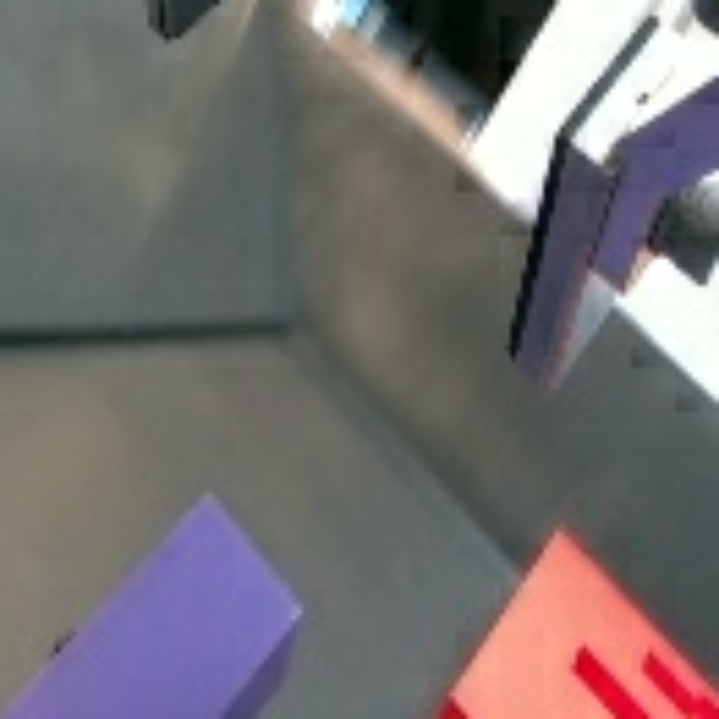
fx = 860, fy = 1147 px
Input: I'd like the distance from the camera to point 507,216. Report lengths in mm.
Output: About 608 mm
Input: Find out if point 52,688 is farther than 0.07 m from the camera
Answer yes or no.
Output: Yes
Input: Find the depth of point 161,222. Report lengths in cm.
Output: About 48.9 cm
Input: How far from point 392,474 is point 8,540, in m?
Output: About 0.306 m
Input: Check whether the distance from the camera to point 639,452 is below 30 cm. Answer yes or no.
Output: No
